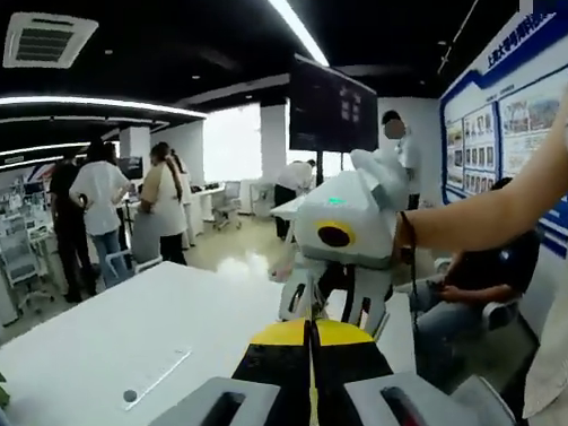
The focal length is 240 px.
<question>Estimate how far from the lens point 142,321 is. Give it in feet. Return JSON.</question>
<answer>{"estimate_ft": 2.2}</answer>
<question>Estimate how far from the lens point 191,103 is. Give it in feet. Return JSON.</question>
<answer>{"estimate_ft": 15.0}</answer>
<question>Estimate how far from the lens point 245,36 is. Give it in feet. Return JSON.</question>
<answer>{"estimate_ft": 7.9}</answer>
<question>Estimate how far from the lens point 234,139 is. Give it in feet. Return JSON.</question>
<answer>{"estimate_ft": 17.4}</answer>
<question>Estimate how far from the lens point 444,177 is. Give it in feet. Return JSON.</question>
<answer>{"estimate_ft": 12.3}</answer>
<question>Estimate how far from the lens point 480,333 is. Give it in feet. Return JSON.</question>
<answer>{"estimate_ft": 3.2}</answer>
